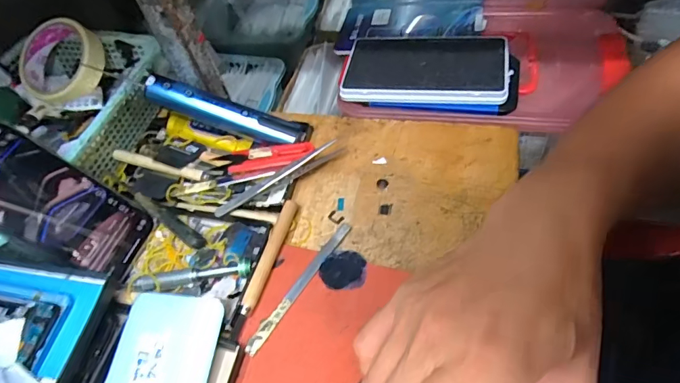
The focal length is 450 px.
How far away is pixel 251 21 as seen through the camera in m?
0.752

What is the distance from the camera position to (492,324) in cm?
18.8

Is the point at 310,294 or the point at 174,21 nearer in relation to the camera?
the point at 310,294

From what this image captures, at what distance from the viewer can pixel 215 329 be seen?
335 millimetres

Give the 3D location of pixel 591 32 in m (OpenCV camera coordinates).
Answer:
(0.295, -0.186, 0.530)

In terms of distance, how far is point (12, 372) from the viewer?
30.3 centimetres

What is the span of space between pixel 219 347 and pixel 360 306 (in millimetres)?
109

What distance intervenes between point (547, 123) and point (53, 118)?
0.515 meters

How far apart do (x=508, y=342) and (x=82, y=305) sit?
1.017 feet

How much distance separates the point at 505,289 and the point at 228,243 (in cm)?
25.6

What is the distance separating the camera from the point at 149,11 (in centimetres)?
38.1

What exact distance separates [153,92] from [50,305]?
0.205 metres

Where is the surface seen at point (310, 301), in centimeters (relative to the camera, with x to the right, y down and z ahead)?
(-2.3, 8.5, 34.8)

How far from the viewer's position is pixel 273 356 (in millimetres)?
330

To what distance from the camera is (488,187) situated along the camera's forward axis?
0.397 metres

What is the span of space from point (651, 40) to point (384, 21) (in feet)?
1.054

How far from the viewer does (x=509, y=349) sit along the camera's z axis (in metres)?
0.180

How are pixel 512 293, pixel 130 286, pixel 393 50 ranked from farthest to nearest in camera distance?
1. pixel 393 50
2. pixel 130 286
3. pixel 512 293

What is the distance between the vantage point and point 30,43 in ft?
1.618

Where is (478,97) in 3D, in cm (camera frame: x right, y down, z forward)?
(14.6, -9.9, 47.3)

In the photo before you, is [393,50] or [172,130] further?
[393,50]

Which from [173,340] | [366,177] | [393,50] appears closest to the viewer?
[173,340]

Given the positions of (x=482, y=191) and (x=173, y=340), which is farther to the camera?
(x=482, y=191)
